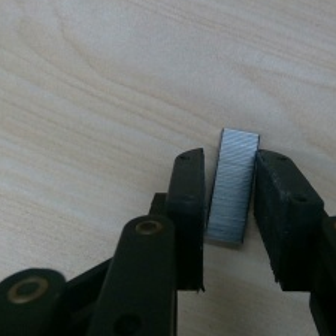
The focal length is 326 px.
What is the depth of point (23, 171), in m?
0.111
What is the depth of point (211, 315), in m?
0.110
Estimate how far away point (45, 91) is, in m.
0.113
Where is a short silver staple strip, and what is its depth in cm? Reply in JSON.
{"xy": [233, 179], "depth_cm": 9.2}
